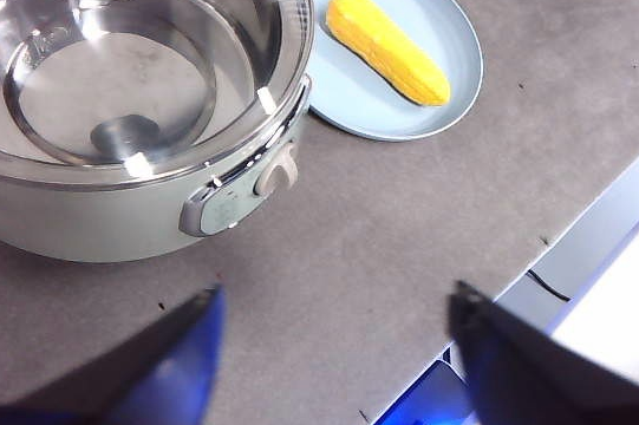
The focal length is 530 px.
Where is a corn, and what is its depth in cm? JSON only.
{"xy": [356, 20], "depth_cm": 46.2}
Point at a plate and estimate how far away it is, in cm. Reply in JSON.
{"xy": [350, 96], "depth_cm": 46.9}
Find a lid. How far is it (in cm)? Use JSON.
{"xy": [85, 90], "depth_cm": 36.9}
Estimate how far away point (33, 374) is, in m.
0.33
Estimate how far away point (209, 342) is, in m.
0.10
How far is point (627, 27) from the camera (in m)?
0.60
